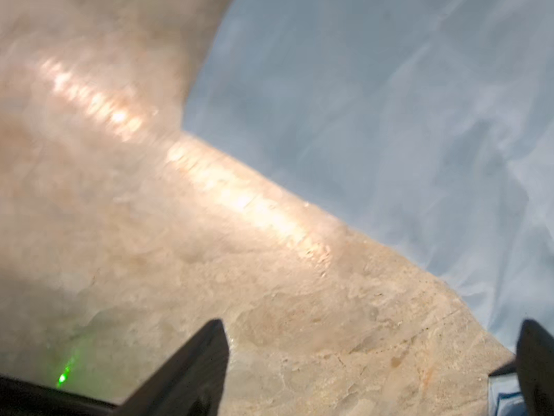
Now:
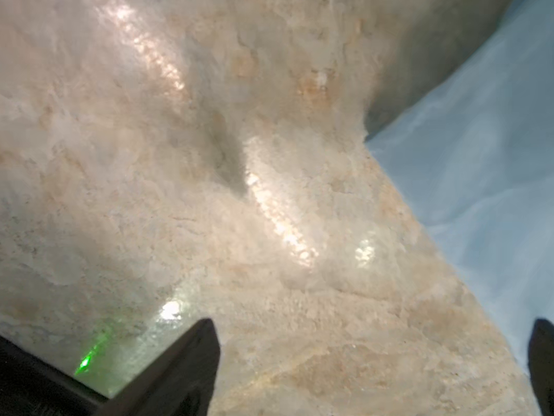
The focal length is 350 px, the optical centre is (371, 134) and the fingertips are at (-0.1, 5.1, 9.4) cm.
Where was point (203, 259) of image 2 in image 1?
[104, 259]
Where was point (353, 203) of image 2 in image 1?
[210, 180]
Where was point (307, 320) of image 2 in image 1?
[219, 284]
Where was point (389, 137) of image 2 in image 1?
[195, 109]
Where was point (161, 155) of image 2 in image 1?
[29, 188]
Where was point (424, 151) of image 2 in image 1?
[236, 109]
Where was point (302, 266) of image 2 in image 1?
[191, 241]
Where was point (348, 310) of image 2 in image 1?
[251, 266]
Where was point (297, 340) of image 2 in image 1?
[219, 304]
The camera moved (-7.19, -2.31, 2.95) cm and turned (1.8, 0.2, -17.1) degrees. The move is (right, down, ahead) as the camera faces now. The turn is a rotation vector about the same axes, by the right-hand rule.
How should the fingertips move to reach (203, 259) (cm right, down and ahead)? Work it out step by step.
Same point in image 1: (104, 259)
Lens distortion: small
Without the rotation = (104, 259) rotated by (-1.8, -0.2, 17.1) degrees = (73, 186)
Disparity in x = 73 - 203 = -130 px
Pixels from centre = 73 - 371 = -298 px
Depth = (focal length * move right - pixels from centre * move ahead) / disparity = (350 * (-7.19) - (-298) * 2.95) / (-130) = (-2516.5 - (-879.1)) / (-130) = -1637.4 / (-130) = 12.6 cm
Right of the camera ≈ -6.1 cm
Down from the camera ≈ 4.2 cm
From the fingertips = (right, down, depth) - fingertips = (-6.1, 4.2, 12.6) - (-0.1, 5.1, 9.4) = (-6.0, -0.9, 3.2) cm
Between the fingers? no
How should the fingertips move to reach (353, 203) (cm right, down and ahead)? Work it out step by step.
Same point in image 1: (210, 180)
Lens distortion: small
Without the rotation = (210, 180) rotated by (-1.8, -0.2, 17.1) degrees = (200, 141)
Disparity in x = 200 - 353 = -153 px
Pixels from centre = 200 - 371 = -171 px
Depth = (focal length * move right - pixels from centre * move ahead) / disparity = (350 * (-7.19) - (-171) * 2.95) / (-153) = (-2516.5 - (-504.45)) / (-153) = -2012.05 / (-153) = 13.2 cm
Right of the camera ≈ -0.7 cm
Down from the camera ≈ 2.4 cm
From the fingertips = (right, down, depth) - fingertips = (-0.7, 2.4, 13.2) - (-0.1, 5.1, 9.4) = (-0.6, -2.7, 3.8) cm
Between the fingers? no
